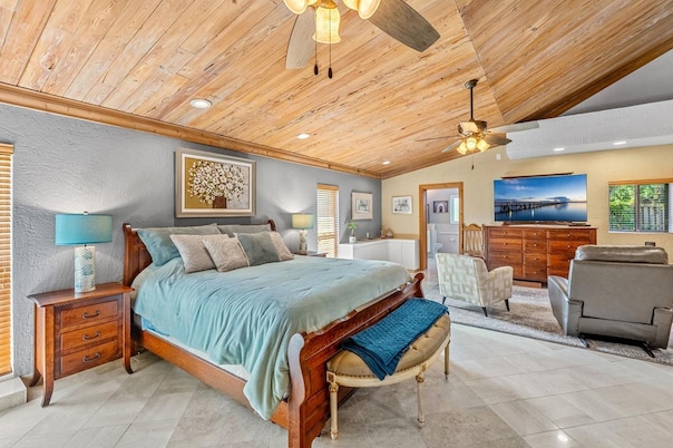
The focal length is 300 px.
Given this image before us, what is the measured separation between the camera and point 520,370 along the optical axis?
8.72 ft

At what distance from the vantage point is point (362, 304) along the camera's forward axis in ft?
7.83

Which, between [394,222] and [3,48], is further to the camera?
[394,222]

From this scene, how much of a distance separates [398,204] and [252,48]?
5.77 m

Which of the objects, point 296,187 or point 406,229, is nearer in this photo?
point 296,187

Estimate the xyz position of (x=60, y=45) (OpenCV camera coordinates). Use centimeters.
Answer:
(-189, -123, 206)

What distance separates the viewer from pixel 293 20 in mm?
2165

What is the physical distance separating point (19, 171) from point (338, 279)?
110 inches

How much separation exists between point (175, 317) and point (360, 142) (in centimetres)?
377

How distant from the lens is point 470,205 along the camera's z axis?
667 cm

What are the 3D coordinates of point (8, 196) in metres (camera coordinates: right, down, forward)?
(-2.69, -0.23, 2.48)

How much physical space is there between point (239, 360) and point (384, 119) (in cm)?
356

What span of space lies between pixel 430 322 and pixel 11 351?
11.3 feet

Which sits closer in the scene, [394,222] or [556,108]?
[556,108]

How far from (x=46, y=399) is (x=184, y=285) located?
4.05ft

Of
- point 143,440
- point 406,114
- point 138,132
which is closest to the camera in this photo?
point 143,440

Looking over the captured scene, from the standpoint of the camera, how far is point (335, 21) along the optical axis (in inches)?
63.2

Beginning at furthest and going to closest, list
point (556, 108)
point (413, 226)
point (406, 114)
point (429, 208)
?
point (429, 208) > point (413, 226) > point (556, 108) > point (406, 114)

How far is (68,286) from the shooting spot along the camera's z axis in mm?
2771

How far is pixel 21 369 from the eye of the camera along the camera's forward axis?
101 inches

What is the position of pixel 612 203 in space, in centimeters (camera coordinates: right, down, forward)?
(516, -39, 547)

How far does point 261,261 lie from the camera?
3.35 metres

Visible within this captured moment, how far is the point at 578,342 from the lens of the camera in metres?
3.16
